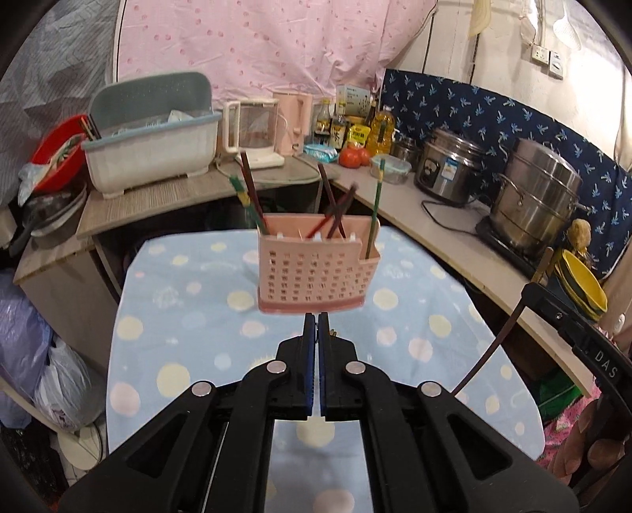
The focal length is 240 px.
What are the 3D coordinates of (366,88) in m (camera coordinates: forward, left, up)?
(1.112, -0.282, 0.941)

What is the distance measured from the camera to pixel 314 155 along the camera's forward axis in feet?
3.08

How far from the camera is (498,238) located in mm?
597

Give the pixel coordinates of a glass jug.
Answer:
(253, 130)

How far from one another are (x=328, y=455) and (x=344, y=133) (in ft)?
3.80

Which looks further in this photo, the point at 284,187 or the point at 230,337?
the point at 284,187

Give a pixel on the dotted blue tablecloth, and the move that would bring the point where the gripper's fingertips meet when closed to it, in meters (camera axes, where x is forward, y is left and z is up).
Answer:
(178, 316), offset (0.210, 0.224, -0.063)

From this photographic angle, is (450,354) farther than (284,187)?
No

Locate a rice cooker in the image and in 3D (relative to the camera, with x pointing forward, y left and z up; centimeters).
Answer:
(450, 174), at (74.7, -48.5, 29.6)

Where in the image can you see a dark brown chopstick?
[490, 347]

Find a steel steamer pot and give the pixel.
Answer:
(537, 201)

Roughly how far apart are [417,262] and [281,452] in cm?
49.7

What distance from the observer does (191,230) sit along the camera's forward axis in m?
0.81

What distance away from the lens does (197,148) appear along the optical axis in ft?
1.83

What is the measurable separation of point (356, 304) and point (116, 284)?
68.0cm

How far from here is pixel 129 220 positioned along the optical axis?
44.2 centimetres

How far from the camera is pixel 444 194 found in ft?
2.63

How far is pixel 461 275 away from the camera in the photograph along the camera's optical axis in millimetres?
541

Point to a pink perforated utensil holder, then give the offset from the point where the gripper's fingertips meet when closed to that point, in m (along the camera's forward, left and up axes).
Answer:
[316, 272], offset (0.219, 0.000, 0.011)

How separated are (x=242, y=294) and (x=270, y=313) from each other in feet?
0.21

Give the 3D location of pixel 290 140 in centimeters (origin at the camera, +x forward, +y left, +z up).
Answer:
(81.7, 9.7, 42.3)

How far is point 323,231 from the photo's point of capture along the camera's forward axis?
0.38 meters

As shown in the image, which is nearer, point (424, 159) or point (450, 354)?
point (450, 354)
